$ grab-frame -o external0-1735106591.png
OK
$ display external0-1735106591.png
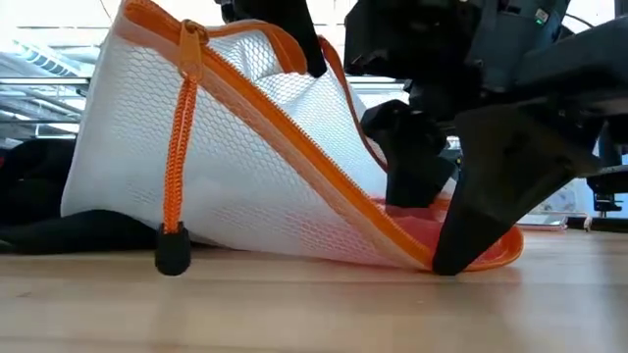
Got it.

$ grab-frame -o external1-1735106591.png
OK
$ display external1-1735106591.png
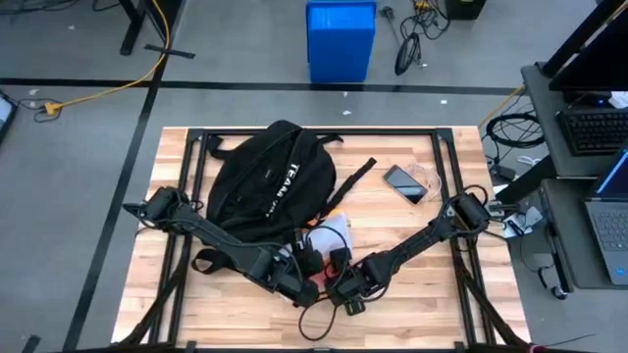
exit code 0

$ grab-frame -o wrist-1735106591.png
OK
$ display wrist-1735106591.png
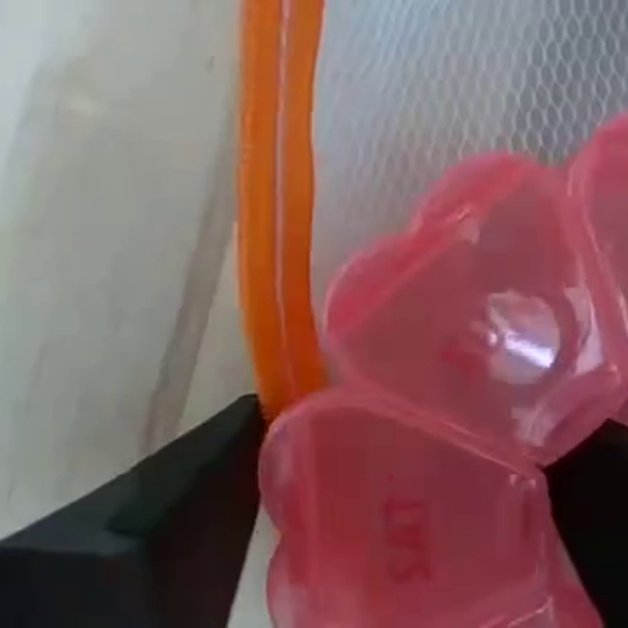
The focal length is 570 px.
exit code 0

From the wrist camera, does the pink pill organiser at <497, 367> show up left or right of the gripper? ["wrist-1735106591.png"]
right

